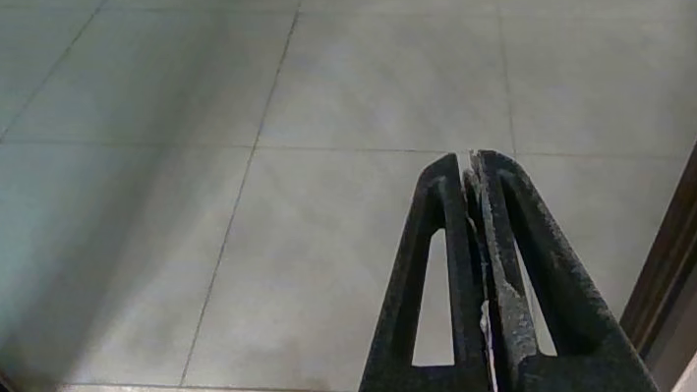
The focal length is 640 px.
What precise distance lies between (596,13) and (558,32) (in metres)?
0.14

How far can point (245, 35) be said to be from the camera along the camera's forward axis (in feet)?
5.50

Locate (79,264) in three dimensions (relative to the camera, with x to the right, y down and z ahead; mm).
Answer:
(-495, 128, 1232)

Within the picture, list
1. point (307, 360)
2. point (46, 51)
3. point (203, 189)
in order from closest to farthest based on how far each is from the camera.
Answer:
point (307, 360) < point (203, 189) < point (46, 51)

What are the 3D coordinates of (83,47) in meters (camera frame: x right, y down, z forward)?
(-0.669, -0.377, 1.681)

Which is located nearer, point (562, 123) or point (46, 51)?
point (562, 123)

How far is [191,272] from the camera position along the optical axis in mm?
1192

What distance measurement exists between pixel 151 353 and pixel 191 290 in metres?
0.13

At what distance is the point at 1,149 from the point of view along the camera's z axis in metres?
1.45

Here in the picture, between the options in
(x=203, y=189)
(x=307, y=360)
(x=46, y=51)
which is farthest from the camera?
(x=46, y=51)

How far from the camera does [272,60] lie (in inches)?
62.95

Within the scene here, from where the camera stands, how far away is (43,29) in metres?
1.75

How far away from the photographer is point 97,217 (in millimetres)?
1300

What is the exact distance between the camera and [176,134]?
4.738ft

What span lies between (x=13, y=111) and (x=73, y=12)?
40.4 cm

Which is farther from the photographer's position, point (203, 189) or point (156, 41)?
point (156, 41)

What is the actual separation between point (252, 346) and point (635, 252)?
0.70 metres

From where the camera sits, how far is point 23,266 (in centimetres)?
124.0

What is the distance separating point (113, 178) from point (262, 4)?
682 mm

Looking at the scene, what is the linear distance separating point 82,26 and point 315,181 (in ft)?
2.87

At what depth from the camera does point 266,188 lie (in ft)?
4.31

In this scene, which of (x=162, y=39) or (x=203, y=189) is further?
(x=162, y=39)

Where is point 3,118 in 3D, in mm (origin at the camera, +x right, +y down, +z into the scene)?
(-777, -176, 1519)
